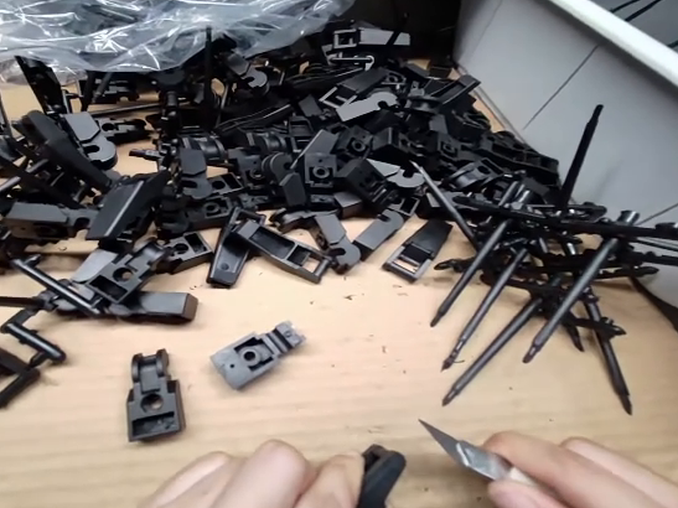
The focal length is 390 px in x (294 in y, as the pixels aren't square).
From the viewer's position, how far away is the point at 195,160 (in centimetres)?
17.7

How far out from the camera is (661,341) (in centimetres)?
23.4

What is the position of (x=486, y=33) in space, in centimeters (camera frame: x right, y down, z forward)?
(12.2, -24.6, 32.0)

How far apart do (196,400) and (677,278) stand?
235mm

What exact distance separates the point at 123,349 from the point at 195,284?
50 mm

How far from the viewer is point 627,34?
0.199 meters

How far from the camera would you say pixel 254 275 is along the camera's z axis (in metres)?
0.211

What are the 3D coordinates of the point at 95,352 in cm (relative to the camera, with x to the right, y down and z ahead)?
(-11.2, 6.0, 17.5)

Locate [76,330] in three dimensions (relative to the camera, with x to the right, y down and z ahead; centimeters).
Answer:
(-12.6, 4.8, 17.8)

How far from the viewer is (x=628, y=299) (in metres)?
0.249

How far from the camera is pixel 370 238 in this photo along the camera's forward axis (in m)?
0.214

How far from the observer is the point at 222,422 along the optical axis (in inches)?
6.80

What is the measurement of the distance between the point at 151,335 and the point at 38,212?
93mm

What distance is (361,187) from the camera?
21.7 centimetres

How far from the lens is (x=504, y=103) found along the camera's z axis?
319mm

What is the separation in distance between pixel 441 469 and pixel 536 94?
0.977 feet
